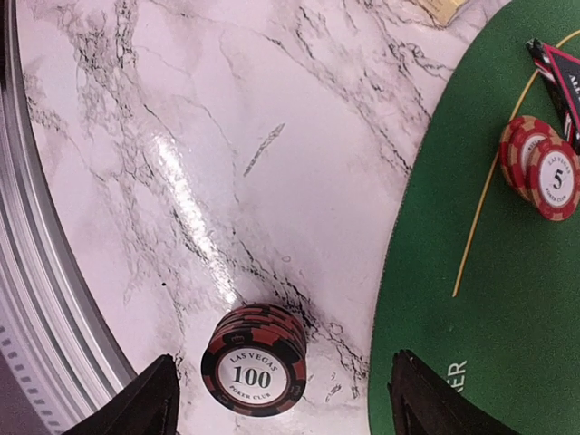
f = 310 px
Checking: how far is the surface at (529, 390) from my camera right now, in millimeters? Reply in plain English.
The distance from the camera to the surface at (529, 390) is 128mm.

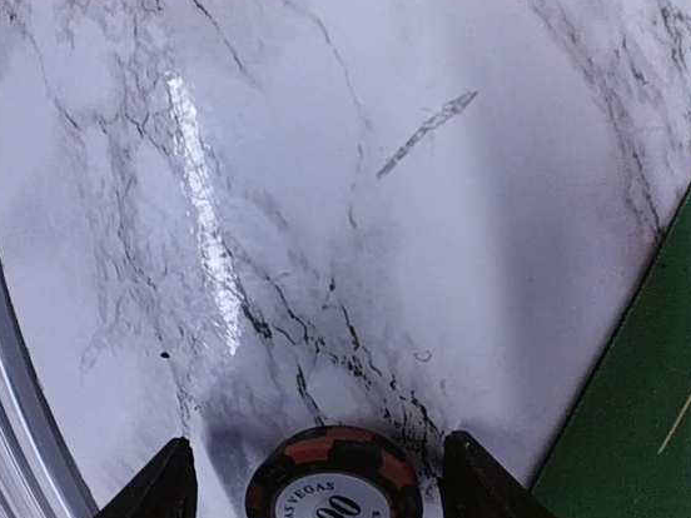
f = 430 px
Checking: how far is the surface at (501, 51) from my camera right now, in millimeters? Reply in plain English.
The distance from the camera to the surface at (501, 51) is 84mm.

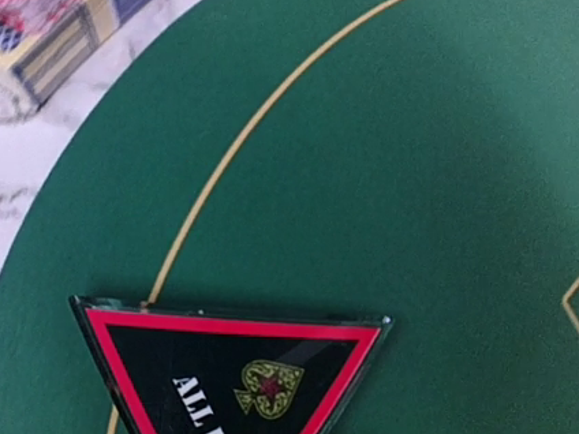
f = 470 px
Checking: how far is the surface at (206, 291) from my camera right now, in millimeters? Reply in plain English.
The distance from the camera to the surface at (206, 291) is 103mm.

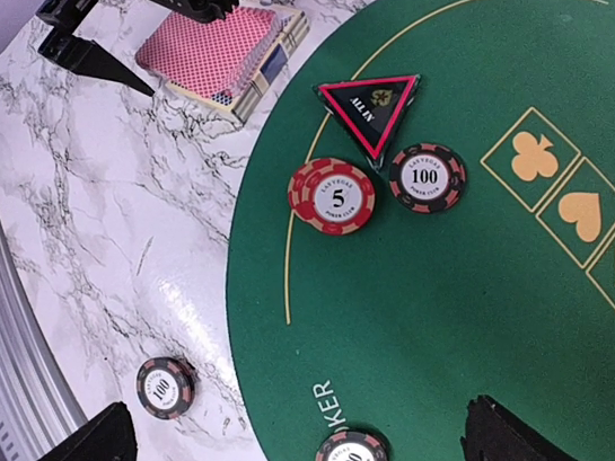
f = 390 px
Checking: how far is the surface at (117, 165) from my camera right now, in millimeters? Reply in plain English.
The distance from the camera to the surface at (117, 165) is 272mm.

